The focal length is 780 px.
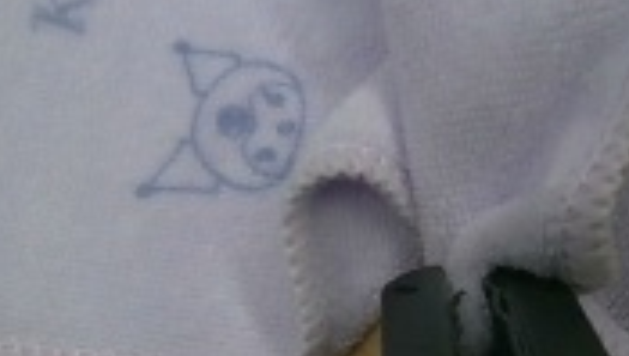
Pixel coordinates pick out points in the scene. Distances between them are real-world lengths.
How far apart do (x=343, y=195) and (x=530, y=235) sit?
24 mm

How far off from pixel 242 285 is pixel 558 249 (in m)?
0.039

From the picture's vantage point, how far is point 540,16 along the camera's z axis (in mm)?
84

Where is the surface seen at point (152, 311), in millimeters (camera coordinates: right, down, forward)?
(-21, 17, 103)

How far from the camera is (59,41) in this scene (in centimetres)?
13.6

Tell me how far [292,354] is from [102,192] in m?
0.047

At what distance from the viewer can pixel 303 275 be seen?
0.095m

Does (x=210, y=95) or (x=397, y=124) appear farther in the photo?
(x=210, y=95)

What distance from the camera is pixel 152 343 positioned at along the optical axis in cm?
11.0

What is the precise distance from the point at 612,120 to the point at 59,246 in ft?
0.240

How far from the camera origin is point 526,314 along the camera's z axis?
8.1cm

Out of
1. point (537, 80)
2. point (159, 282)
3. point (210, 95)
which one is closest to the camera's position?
point (537, 80)

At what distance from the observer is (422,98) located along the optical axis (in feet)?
0.311

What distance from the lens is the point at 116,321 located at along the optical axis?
0.348ft

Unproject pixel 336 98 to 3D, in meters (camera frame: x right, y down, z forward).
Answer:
(0.003, -0.011, 0.112)

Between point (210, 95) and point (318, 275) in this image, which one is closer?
point (318, 275)

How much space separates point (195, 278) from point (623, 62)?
2.27 inches

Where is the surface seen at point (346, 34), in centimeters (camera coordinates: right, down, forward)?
(0.5, -2.2, 12.5)

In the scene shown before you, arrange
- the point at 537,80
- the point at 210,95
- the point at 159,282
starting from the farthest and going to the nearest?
the point at 210,95 > the point at 159,282 > the point at 537,80

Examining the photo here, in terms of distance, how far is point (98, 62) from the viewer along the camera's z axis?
5.26 inches

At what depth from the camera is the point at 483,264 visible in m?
0.093
